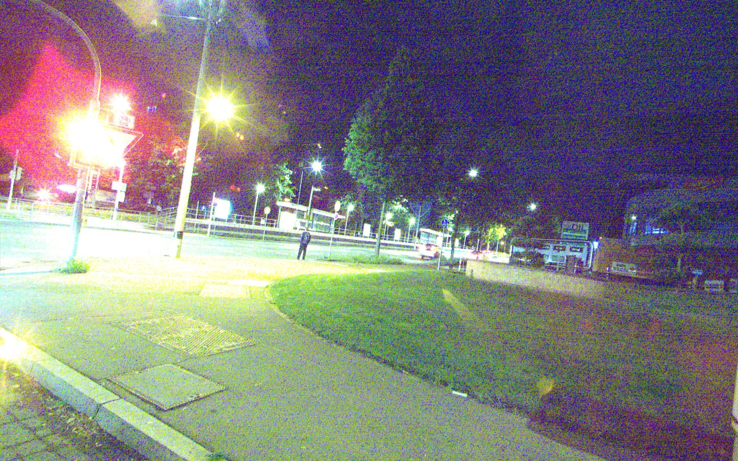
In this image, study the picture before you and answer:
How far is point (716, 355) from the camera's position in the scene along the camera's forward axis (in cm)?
497

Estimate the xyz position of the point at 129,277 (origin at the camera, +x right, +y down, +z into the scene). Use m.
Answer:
(-5.47, 0.80, 8.61)

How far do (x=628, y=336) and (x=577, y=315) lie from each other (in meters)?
0.74

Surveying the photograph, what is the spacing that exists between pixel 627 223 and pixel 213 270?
60.4m

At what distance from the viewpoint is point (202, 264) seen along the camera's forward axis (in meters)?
12.4

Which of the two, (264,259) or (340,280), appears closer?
(340,280)

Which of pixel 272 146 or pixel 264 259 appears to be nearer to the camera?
pixel 264 259

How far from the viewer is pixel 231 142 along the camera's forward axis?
236ft

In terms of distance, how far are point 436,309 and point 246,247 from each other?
66.2 feet

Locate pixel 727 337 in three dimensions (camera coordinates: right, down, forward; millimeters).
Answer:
(5323, 1392, 5663)

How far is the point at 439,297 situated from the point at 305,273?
22.7ft

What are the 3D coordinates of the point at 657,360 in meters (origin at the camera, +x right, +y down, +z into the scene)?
(3.57, 1.44, 4.73)

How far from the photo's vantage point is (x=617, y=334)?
5.41 m

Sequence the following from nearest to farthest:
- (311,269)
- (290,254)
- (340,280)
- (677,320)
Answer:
(677,320)
(340,280)
(311,269)
(290,254)

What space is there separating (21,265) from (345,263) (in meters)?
13.5

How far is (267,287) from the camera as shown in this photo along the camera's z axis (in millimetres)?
9094

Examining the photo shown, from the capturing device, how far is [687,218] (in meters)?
10.5

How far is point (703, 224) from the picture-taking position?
1050 cm

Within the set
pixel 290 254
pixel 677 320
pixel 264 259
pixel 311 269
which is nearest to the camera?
pixel 677 320

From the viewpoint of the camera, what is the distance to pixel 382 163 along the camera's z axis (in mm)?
22706

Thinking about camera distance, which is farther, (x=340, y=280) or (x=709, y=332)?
(x=340, y=280)

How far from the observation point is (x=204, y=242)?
2326 cm

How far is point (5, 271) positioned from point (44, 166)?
44884 mm
